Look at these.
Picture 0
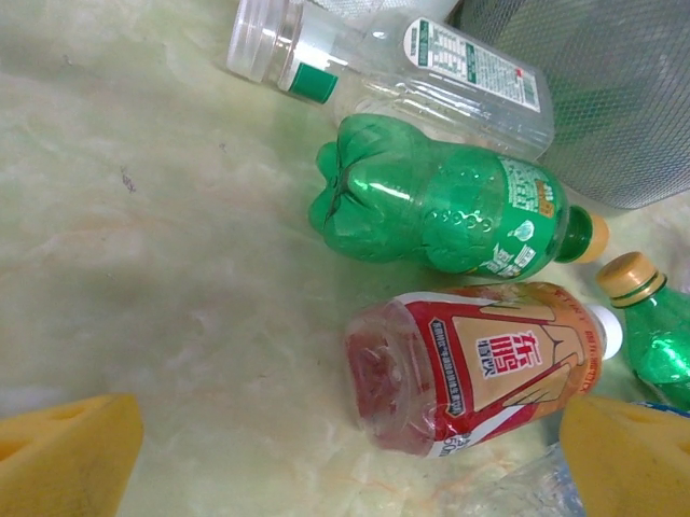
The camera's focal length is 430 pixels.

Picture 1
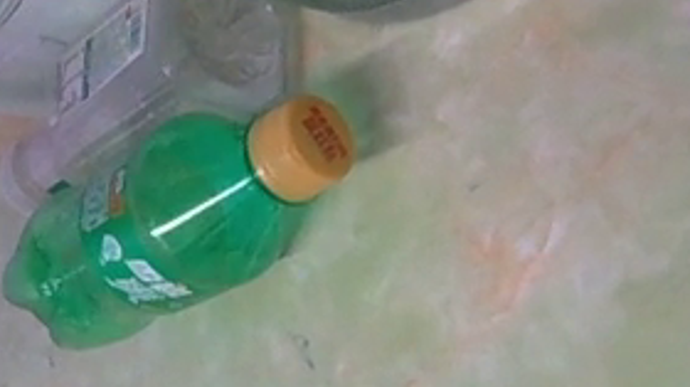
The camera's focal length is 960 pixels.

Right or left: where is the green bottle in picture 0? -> Right
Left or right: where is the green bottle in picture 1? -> Left
